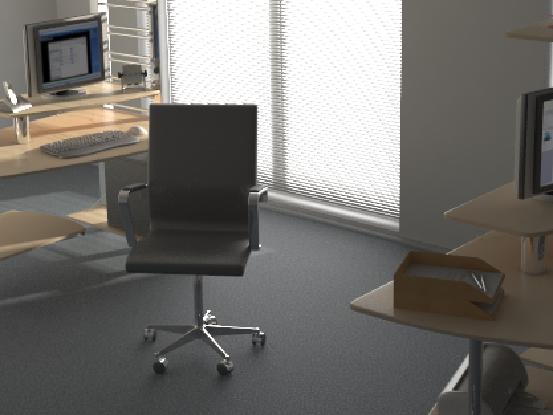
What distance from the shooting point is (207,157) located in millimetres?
5170

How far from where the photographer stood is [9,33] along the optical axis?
25.1 feet

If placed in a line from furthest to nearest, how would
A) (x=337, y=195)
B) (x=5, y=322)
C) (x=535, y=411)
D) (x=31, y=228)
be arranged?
(x=337, y=195), (x=31, y=228), (x=5, y=322), (x=535, y=411)

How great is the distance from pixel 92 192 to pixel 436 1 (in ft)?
8.61

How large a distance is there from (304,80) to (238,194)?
5.75 feet

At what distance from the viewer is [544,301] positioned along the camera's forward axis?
12.7ft

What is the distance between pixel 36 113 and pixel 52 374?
1.44m

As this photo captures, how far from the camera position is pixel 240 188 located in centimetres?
516

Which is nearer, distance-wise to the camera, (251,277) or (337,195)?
(251,277)

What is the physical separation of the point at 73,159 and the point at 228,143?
0.83 m

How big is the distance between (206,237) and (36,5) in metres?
3.31

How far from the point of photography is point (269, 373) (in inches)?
198

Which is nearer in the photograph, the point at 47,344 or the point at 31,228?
the point at 47,344

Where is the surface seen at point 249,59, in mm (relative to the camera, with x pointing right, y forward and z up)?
(-157, 6982, 883)

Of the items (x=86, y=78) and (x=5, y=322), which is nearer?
(x=5, y=322)

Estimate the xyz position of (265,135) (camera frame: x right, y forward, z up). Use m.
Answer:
(-0.07, 7.06, 0.43)

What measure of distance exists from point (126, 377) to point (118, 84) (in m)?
1.96

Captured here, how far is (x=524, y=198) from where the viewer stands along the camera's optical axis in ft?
13.9

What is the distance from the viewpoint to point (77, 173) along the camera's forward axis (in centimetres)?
786

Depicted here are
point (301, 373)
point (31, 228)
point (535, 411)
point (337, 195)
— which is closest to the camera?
point (535, 411)

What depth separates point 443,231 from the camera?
6.34 metres

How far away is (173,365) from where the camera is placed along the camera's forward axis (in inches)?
201

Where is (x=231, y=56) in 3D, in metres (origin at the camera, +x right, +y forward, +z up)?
(-0.27, 7.07, 0.91)
